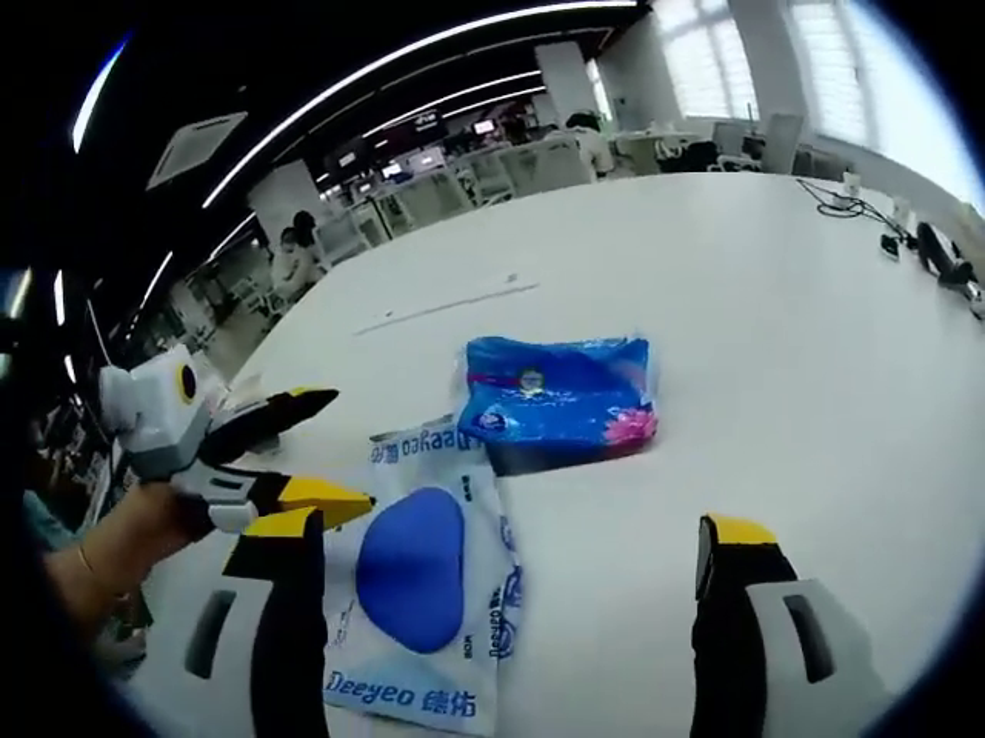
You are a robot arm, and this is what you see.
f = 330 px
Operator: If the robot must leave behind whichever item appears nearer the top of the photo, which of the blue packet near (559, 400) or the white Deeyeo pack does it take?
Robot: The white Deeyeo pack.
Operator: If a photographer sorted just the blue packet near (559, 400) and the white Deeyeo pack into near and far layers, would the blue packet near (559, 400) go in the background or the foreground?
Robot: The background.
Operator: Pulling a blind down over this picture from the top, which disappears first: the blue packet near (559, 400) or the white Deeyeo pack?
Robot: The blue packet.
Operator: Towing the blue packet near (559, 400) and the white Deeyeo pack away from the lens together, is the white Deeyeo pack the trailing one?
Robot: Yes.
